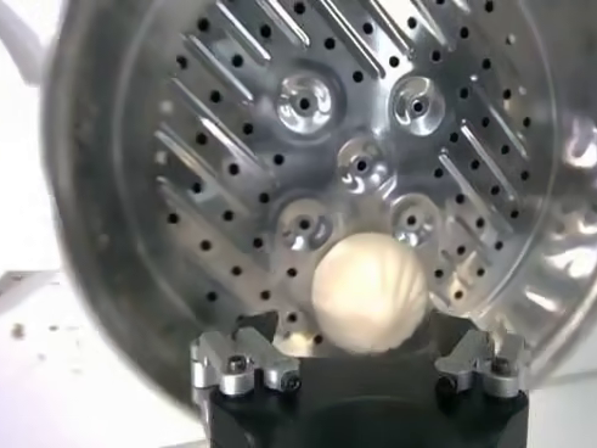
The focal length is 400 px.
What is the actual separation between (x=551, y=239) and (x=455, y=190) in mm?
78

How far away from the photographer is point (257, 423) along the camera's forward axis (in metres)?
0.131

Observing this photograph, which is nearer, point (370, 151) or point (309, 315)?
point (370, 151)

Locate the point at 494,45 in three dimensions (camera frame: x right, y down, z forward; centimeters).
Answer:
(12.3, -11.2, 24.0)

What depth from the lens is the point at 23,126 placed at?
6.74 inches

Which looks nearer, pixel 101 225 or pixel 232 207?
pixel 101 225

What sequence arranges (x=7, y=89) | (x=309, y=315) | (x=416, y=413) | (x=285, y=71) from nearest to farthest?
(x=416, y=413) → (x=7, y=89) → (x=285, y=71) → (x=309, y=315)

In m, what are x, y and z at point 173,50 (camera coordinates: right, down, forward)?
(-0.065, -0.091, 0.215)

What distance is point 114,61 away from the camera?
0.190 metres

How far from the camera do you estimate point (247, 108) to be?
0.228 meters

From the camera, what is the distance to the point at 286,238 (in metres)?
0.250

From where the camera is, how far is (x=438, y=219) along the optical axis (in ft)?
0.858

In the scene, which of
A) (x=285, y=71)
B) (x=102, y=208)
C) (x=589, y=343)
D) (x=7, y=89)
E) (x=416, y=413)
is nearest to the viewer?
(x=416, y=413)

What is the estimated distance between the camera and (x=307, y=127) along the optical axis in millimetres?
235

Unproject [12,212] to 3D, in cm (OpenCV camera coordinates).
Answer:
(-12.2, -0.5, 18.3)

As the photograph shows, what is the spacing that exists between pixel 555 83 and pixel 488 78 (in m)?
0.049

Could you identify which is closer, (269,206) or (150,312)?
(150,312)

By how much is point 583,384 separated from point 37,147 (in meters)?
0.605

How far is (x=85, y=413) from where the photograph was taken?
42.1 centimetres

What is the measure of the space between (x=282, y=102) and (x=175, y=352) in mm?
158

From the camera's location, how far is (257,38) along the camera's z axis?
0.221 meters

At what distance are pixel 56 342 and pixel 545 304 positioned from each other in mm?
424

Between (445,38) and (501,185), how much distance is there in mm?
104
